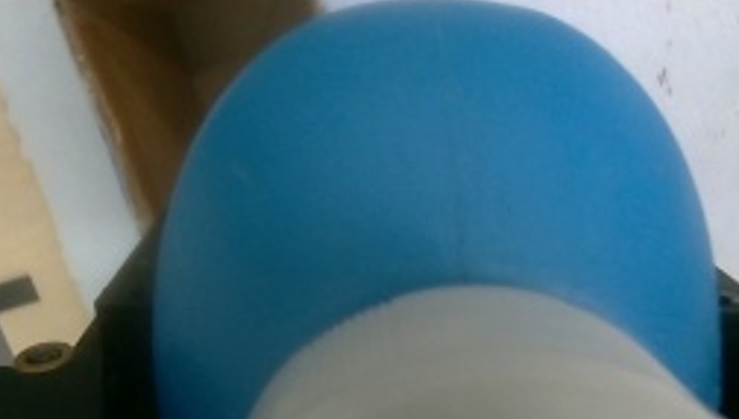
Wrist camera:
- Is the camera more than 0.1m away from pixel (470, 80)?
- No.
- camera to the blue bottle at (432, 230) distance pls
(in metres)
- Approx. 0.077m.
- If I'm looking through this camera, how far away is pixel (236, 235)? (in metres)
- Approx. 0.082m.
- Could you estimate how far pixel (511, 197) is from the camera? (in metres)
- Approx. 0.079m.
